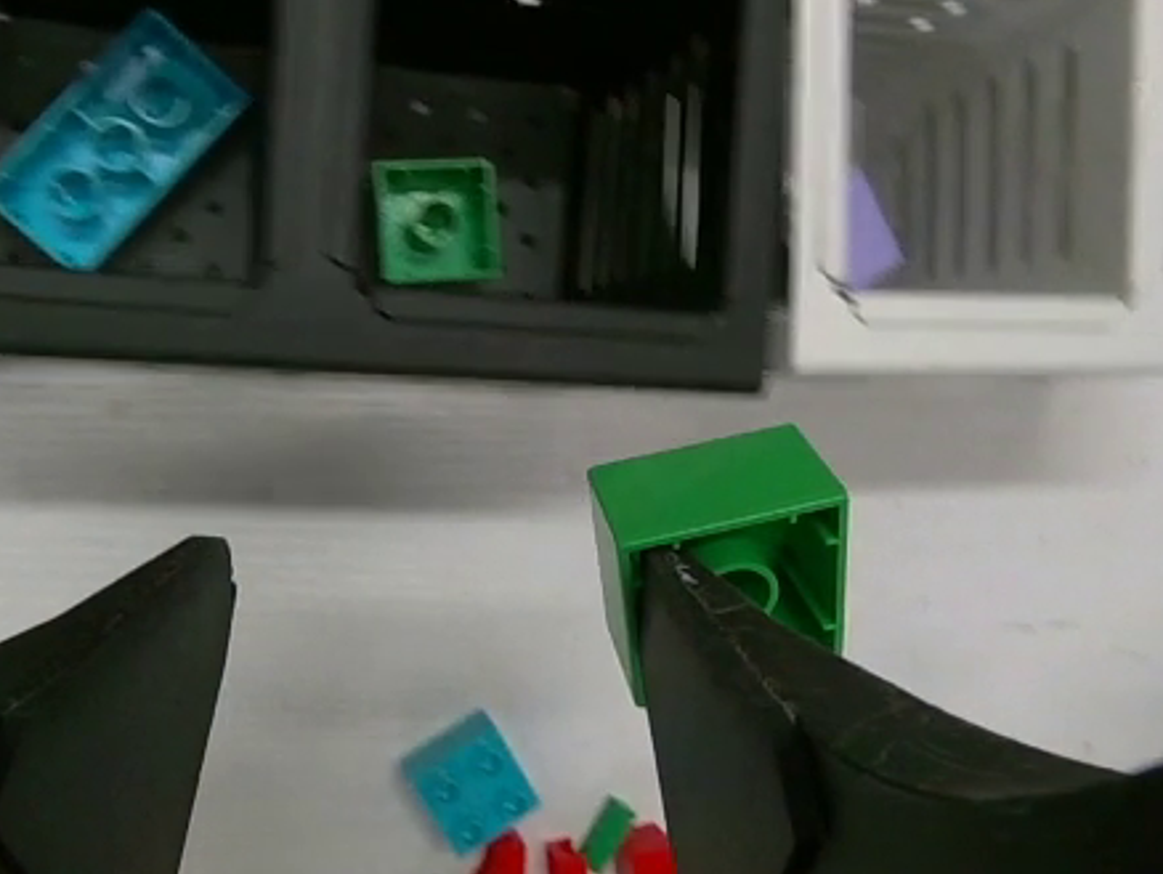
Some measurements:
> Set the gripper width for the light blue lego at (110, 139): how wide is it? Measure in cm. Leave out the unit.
3.5
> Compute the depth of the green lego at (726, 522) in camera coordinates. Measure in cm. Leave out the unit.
13.9
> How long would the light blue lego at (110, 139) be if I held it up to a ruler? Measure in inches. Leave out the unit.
2.6
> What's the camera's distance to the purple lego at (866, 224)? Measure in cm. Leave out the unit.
29.8
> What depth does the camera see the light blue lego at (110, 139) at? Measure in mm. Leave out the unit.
265
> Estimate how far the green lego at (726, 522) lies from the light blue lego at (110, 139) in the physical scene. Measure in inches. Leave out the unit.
7.8
